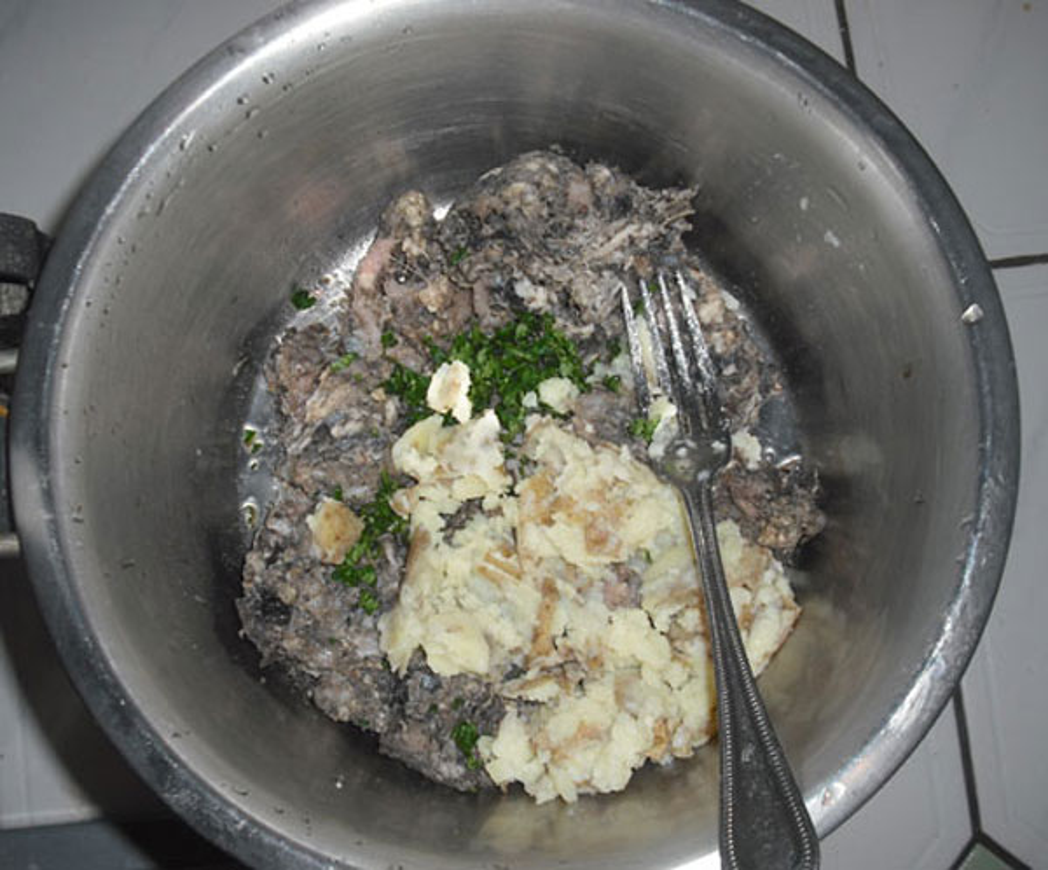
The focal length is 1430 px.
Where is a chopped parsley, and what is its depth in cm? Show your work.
Position in the image: (498, 367)
Opposite edges: (386, 390), (577, 352)
Apparent size = sqrt((577 - 386)^2 + (390 - 352)^2) = 195 px
Physical size ≈ 6.2 cm
Distance from the camera = focal length * physical size / apparent size = 1430 * 6.2 / 195 = 45.5 cm
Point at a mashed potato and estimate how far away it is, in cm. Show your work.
Position in the image: (568, 601)
Opposite edges: (404, 437), (708, 738)
Apparent size = sqrt((708 - 404)^2 + (738 - 437)^2) = 428 px
Physical size ≈ 13.0 cm
Distance from the camera = focal length * physical size / apparent size = 1430 * 13.0 / 428 = 43.4 cm
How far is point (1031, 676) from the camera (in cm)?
49.9
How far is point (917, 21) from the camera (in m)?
0.543
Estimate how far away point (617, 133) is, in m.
0.462
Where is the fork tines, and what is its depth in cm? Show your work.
Position in the image: (682, 346)
Opposite edges: (641, 278), (706, 427)
Apparent size = sqrt((706 - 641)^2 + (427 - 278)^2) = 163 px
Physical size ≈ 5.1 cm
Distance from the camera = focal length * physical size / apparent size = 1430 * 5.1 / 163 = 44.7 cm
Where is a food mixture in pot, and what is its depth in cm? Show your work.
Position in the image: (510, 493)
Opposite edges: (500, 168), (537, 797)
Apparent size = sqrt((537 - 500)^2 + (797 - 168)^2) = 630 px
Physical size ≈ 19.7 cm
Distance from the camera = focal length * physical size / apparent size = 1430 * 19.7 / 630 = 44.7 cm
